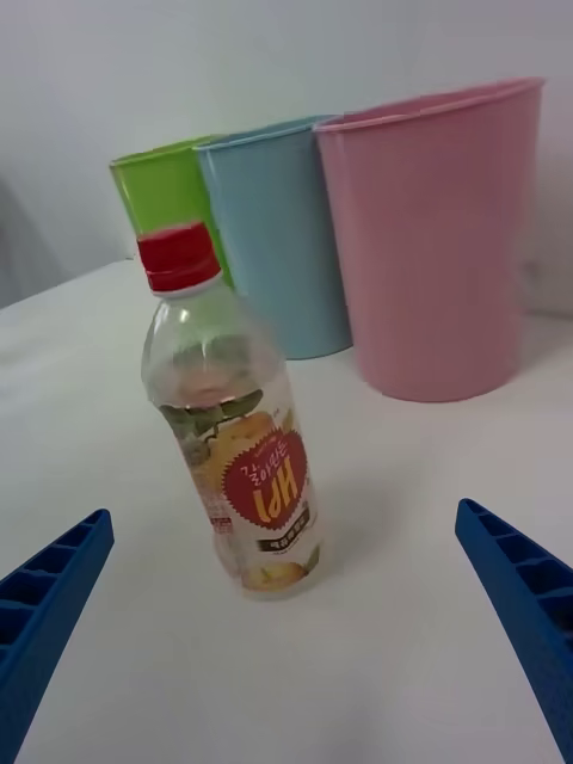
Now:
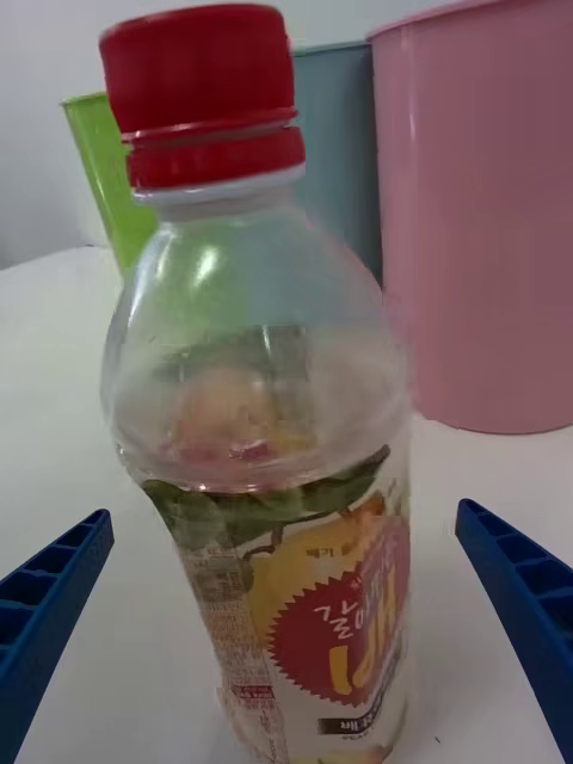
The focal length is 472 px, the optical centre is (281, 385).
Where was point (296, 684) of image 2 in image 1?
[241, 516]
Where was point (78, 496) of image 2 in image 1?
[131, 454]
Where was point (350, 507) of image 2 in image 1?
[245, 415]
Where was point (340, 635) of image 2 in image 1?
[255, 483]
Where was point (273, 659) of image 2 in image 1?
[227, 500]
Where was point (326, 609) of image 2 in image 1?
[245, 468]
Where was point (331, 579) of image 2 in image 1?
[244, 451]
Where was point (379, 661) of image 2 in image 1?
[286, 509]
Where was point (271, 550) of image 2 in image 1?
[215, 437]
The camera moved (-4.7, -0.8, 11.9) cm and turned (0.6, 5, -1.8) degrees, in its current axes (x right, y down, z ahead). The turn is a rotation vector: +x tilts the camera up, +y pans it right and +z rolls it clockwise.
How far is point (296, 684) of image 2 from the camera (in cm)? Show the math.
Match in image 1: (241, 516)
Lens distortion: small
Without the rotation = (241, 516) rotated by (-0.6, -5, 1.8) degrees = (195, 521)
Parallax in y = 521 - 684 = -163 px
Pixels from centre = 521 - 385 = 136 px
Depth = (focal length · move down - pixels from centre · move ahead) / parallax = (472 · (-0.8) - 136 · 11.9) / (-163) = (-377.6 - 1618.4) / (-163) = -1996 / (-163) = 12.2 cm
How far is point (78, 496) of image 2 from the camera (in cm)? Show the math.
Match in image 1: (131, 454)
Lens distortion: small
Without the rotation = (131, 454) rotated by (-0.6, -5, 1.8) degrees = (82, 456)
Parallax in y = 456 - 496 = -40 px
Pixels from centre = 456 - 385 = 71 px
Depth = (focal length · move down - pixels from centre · move ahead) / parallax = (472 · (-0.8) - 71 · 11.9) / (-40) = (-377.6 - 844.9) / (-40) = -1222.5 / (-40) = 30.6 cm
